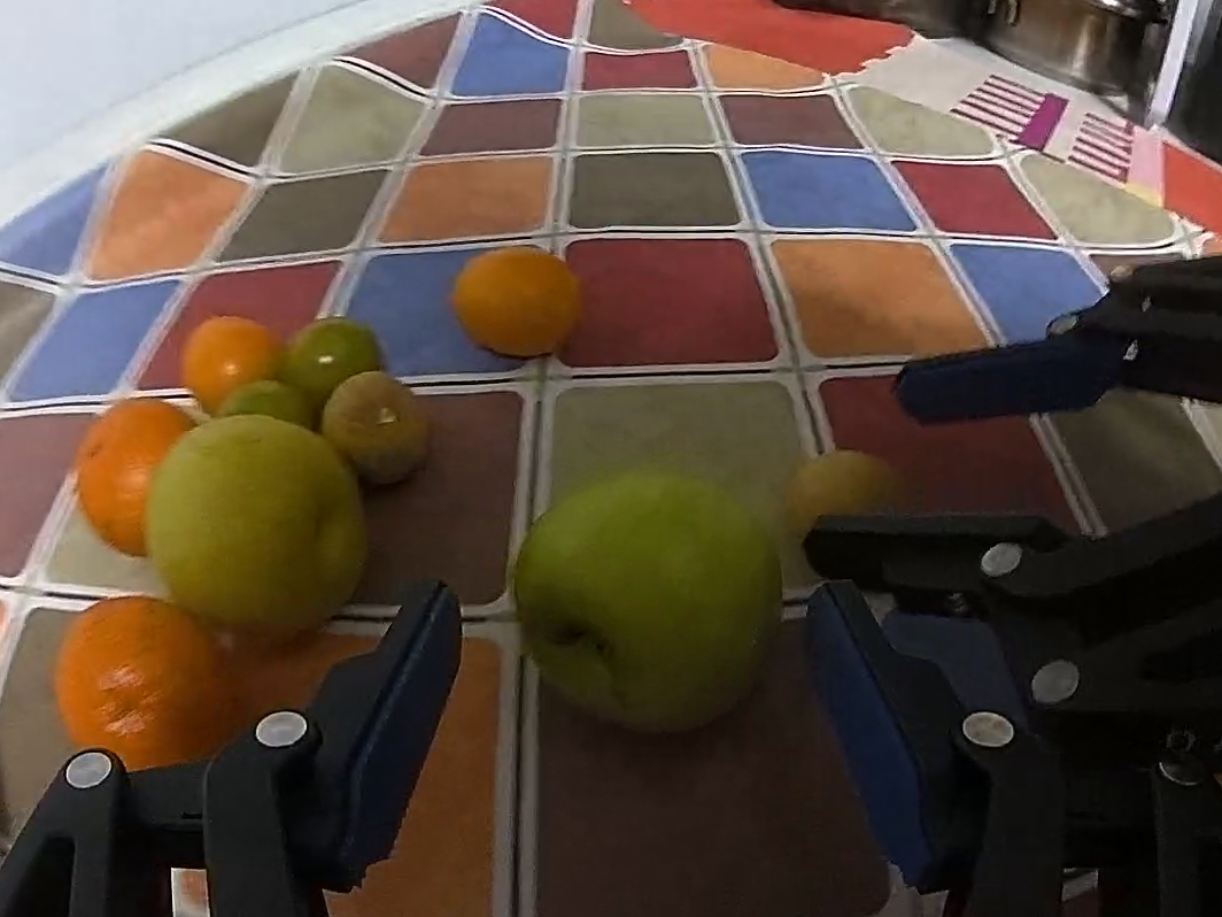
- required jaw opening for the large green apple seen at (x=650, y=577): 5cm.
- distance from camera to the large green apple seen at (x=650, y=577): 11cm.
